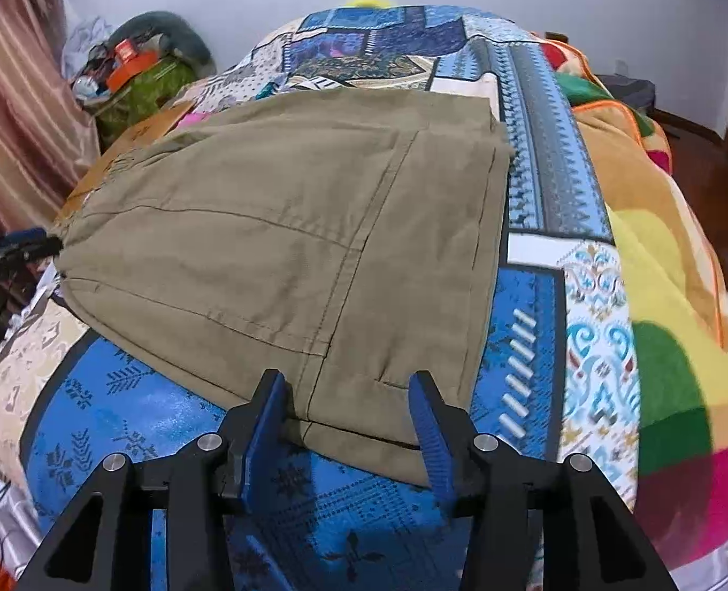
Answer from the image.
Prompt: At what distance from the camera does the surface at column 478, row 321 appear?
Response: It's 156mm away.

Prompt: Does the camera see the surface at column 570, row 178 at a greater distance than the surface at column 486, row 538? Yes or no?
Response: Yes.

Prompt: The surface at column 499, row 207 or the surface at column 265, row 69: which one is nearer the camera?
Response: The surface at column 499, row 207 is in front.

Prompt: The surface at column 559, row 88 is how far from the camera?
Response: Close to 287mm.

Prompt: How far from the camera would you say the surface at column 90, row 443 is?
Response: 92mm, roughly.

